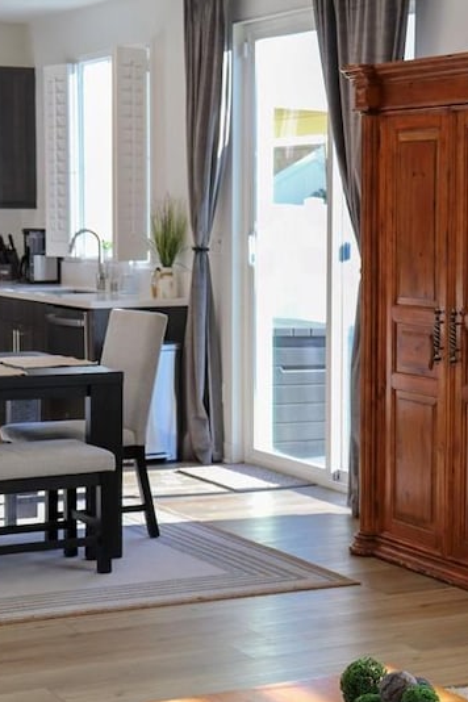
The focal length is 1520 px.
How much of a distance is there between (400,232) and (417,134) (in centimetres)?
37

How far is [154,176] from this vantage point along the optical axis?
8.93 metres

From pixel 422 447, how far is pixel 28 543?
1511 millimetres

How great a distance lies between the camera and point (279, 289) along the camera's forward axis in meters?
7.95

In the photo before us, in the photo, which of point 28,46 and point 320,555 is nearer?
point 320,555

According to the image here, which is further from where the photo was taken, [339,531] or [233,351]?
[233,351]

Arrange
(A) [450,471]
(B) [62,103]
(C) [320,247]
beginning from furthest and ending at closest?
(B) [62,103], (C) [320,247], (A) [450,471]

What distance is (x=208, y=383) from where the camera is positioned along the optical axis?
8.27 m

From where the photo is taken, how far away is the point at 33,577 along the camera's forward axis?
563 cm

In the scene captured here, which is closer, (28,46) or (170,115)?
(170,115)

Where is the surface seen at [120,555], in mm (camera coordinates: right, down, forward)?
(-435, 782, 5842)

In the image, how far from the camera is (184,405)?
329 inches

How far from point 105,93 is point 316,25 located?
2.95 meters

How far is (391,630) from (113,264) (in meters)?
4.69

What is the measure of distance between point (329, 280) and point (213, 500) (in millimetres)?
1197

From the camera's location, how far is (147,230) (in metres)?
8.95

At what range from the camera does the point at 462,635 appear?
4822 mm

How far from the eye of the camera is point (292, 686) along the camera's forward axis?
3.07 metres

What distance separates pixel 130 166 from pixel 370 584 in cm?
408

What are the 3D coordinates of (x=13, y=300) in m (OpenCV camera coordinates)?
(-1.32, -0.30, 9.25)

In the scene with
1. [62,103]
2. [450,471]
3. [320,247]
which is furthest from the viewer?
[62,103]

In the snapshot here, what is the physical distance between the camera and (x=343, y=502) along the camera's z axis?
7102 mm

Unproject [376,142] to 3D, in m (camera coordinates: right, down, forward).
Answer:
(0.55, -0.80, 5.85)
